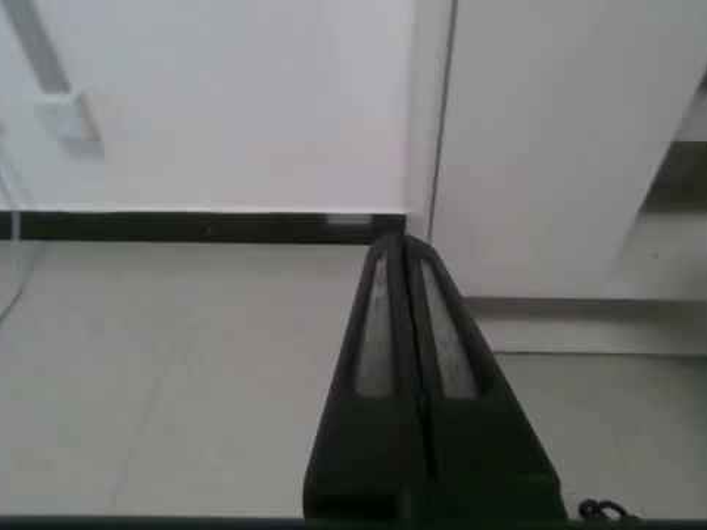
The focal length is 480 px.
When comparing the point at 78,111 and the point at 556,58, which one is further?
the point at 78,111

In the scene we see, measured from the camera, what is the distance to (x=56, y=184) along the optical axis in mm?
910

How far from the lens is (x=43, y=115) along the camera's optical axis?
795 mm

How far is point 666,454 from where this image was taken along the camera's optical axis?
0.662m

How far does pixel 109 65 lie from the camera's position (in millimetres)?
768

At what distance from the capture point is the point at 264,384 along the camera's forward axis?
2.441ft

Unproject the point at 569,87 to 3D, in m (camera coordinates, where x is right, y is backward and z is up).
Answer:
(0.217, -0.479, 0.179)

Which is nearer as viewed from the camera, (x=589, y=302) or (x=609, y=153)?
(x=609, y=153)

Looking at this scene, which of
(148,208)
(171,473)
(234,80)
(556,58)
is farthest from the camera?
(148,208)

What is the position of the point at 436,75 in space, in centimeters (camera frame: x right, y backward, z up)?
(8.2, -47.2, 18.7)

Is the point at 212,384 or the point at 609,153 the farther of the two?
the point at 212,384

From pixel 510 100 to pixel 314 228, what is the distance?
0.515 meters

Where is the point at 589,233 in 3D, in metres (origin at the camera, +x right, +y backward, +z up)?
(0.301, -0.604, 0.040)

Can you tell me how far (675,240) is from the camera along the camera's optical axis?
0.740 m

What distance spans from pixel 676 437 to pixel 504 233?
1.348 ft

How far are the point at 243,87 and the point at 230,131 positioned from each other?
0.084 metres

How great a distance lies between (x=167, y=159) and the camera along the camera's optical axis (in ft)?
2.846

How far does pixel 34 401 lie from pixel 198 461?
0.955ft

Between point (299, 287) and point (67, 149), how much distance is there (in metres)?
0.484

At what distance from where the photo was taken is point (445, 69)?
0.470m

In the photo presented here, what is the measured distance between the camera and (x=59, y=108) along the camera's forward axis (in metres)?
0.785

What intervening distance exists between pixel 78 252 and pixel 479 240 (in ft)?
2.562

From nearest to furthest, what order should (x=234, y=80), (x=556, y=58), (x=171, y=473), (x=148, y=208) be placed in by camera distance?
(x=556, y=58) < (x=171, y=473) < (x=234, y=80) < (x=148, y=208)
